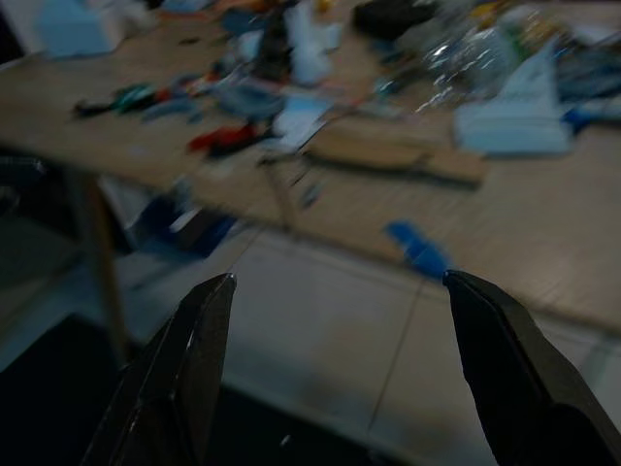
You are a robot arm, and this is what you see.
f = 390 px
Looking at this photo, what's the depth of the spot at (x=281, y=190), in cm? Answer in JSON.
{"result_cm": 33.4}
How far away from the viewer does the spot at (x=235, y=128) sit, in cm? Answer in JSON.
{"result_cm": 40.3}
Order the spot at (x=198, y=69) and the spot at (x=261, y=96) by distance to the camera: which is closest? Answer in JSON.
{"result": "spot at (x=261, y=96)"}
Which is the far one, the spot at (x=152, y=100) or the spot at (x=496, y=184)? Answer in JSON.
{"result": "spot at (x=152, y=100)"}
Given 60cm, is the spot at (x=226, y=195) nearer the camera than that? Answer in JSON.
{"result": true}
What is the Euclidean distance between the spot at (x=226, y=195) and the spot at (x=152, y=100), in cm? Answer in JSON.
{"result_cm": 22.0}
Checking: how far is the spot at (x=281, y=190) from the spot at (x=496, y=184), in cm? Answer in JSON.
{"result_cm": 17.4}
